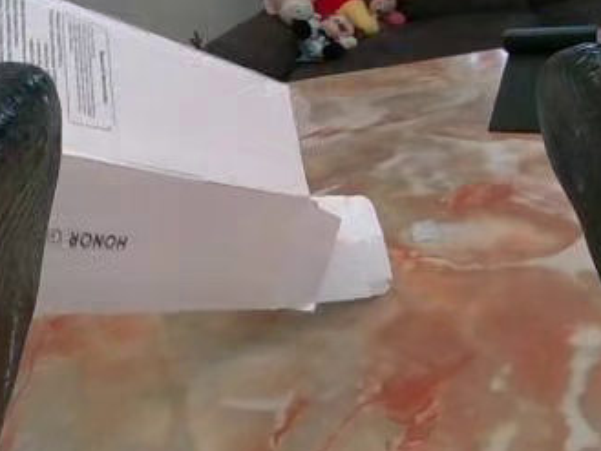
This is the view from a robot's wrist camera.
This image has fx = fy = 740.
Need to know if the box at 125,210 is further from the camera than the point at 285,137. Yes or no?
No.

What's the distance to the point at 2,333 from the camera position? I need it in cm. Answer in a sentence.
The depth is 7.6 cm.

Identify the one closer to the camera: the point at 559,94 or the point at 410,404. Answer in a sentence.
Pretty sure it's the point at 559,94.

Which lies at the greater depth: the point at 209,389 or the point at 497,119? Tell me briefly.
The point at 497,119, by depth.

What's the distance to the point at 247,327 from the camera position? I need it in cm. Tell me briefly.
Depth: 40.5 cm.

